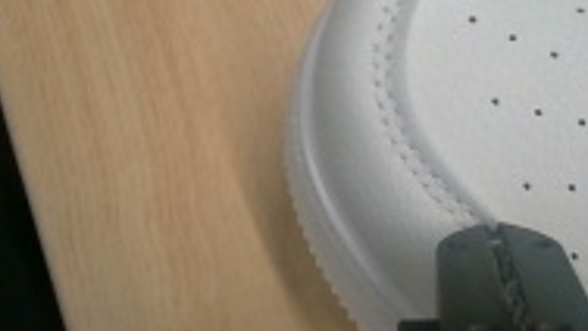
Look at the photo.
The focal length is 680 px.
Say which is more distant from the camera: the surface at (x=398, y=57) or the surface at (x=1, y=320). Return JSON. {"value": "surface at (x=1, y=320)"}
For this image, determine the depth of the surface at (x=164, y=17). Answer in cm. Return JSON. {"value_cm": 18.4}
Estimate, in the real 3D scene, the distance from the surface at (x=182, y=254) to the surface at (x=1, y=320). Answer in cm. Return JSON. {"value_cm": 6.6}
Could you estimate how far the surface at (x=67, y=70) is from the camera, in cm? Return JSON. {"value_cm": 17.9}
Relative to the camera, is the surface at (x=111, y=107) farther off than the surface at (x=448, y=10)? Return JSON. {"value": true}
